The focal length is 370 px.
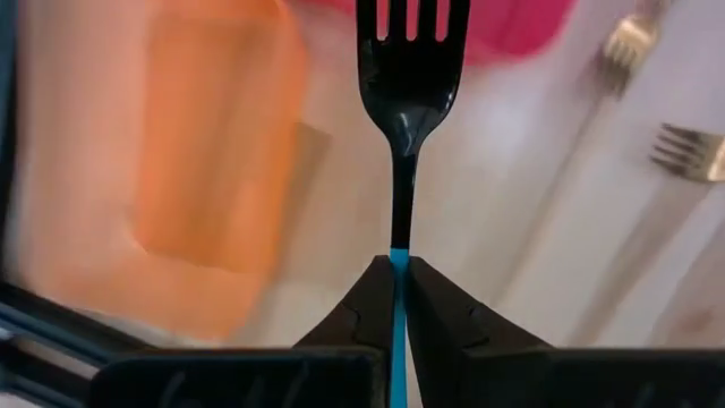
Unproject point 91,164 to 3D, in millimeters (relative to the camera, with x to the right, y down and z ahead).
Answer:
(-197, -31, 261)

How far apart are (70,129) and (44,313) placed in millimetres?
141

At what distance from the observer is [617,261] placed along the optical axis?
9.22 inches

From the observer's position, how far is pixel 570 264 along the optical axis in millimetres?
238

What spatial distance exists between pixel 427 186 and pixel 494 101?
0.066 m

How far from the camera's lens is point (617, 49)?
0.689 ft

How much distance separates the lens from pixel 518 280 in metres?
0.244

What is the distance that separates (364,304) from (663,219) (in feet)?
0.789

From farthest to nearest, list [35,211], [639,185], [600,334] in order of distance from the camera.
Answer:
1. [35,211]
2. [600,334]
3. [639,185]

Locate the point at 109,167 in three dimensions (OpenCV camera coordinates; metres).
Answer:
(-0.183, -0.029, 0.259)

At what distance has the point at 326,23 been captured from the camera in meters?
0.225

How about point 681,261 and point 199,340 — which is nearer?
point 681,261

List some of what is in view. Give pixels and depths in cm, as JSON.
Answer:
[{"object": "blue-handled fork", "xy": [404, 113], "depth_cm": 9.1}]

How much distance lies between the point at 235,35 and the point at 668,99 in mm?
265

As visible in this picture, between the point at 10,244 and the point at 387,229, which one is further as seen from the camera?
the point at 10,244

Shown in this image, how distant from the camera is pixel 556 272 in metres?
0.240

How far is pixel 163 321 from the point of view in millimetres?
275

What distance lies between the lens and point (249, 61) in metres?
0.234
